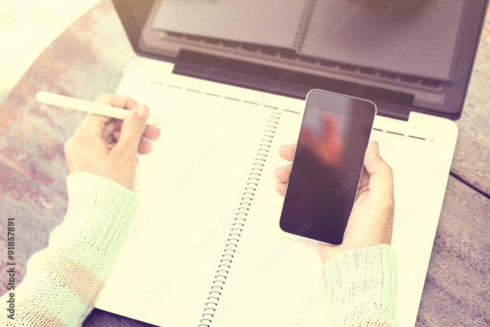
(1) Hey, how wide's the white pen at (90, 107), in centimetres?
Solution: 1 cm.
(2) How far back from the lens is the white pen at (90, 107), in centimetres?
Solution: 39 cm.
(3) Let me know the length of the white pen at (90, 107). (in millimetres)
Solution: 132 mm.
